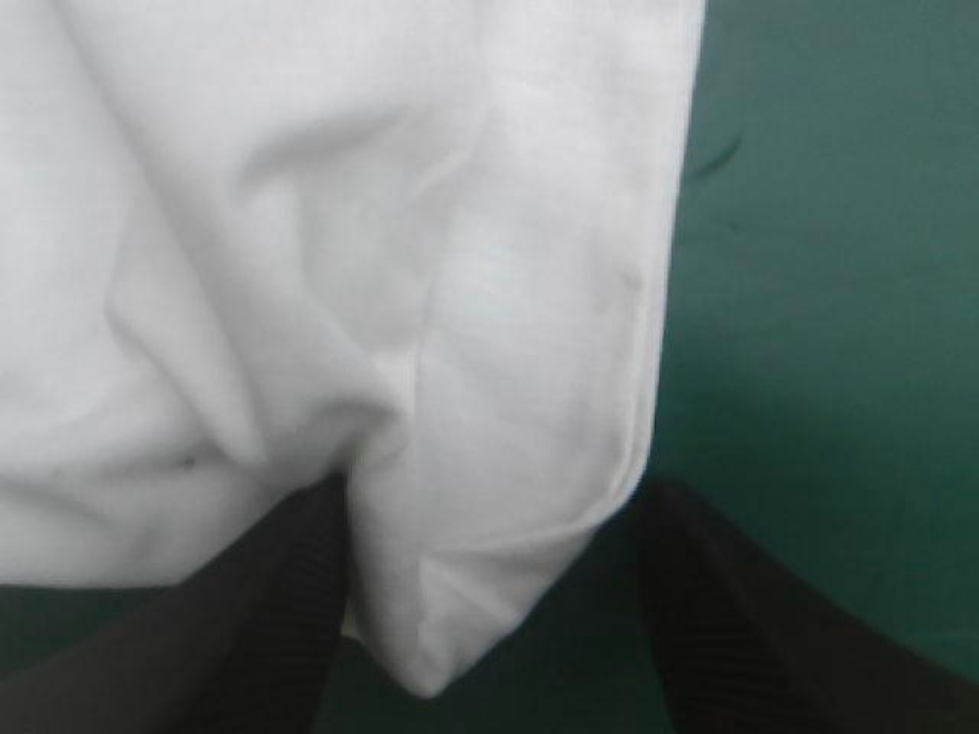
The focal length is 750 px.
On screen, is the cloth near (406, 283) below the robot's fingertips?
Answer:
no
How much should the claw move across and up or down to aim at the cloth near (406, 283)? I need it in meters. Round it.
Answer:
0.01 metres left, then 0.04 metres up
